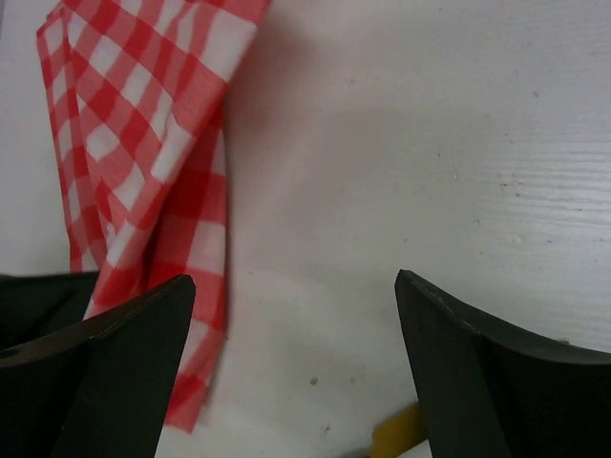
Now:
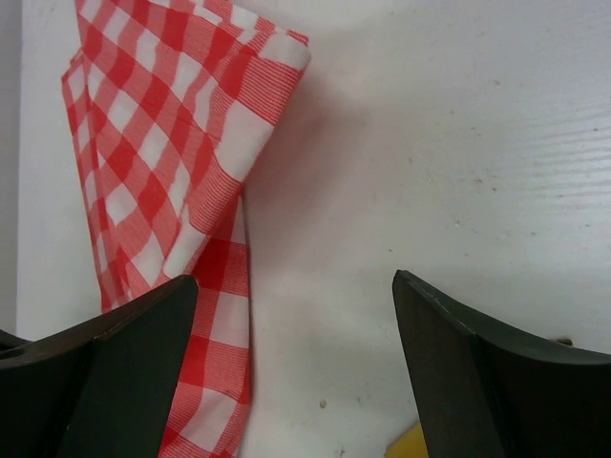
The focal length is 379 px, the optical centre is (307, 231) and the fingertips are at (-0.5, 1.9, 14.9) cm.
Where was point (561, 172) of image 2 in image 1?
[585, 187]
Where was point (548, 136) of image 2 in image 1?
[576, 153]
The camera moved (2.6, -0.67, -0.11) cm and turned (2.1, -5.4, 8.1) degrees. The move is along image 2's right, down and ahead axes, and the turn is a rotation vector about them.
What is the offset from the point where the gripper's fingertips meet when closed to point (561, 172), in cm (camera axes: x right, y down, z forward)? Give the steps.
In image 1: (585, 187)
Lens distortion: small
With the camera's turn undone = (585, 187) rotated by (-2.1, 5.4, -8.1) degrees = (633, 154)
Shift in x = 633 - 561 = 72 px
Pixels from centre = 633 - 307 = 326 px
Depth = (focal length * move right - pixels from centre * move ahead) / shift = (379 * 2.6 - 326 * (-0.11)) / 72 = (985.4 - (-35.86)) / 72 = 1021.26 / 72 = 14.2 cm
Right of the camera ~ 9.7 cm
Down from the camera ~ -2.3 cm
From the fingertips = (right, down, depth) - fingertips = (9.7, -2.3, 14.2) - (-0.5, 1.9, 14.9) = (10.2, -4.2, -0.7) cm
Between the fingers? no
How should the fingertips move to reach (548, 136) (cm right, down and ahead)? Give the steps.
In image 1: (576, 153)
Lens distortion: small
With the camera's turn undone = (576, 153) rotated by (-2.1, 5.4, -8.1) degrees = (617, 120)
Shift in x = 617 - 548 = 69 px
Pixels from centre = 617 - 307 = 310 px
Depth = (focal length * move right - pixels from centre * move ahead) / shift = (379 * 2.6 - 310 * (-0.11)) / 69 = (985.4 - (-34.1)) / 69 = 1019.5 / 69 = 14.8 cm
Right of the camera ~ 9.6 cm
Down from the camera ~ -3.8 cm
From the fingertips = (right, down, depth) - fingertips = (9.6, -3.8, 14.8) - (-0.5, 1.9, 14.9) = (10.1, -5.7, -0.1) cm
Between the fingers? no
